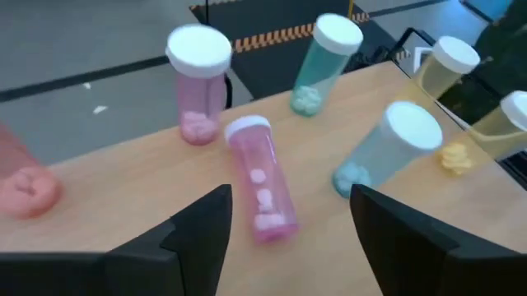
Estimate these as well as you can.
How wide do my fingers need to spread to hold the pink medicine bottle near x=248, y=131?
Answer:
It measures about 0.9 inches.
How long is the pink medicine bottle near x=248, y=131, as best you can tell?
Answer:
2.7 inches end to end.
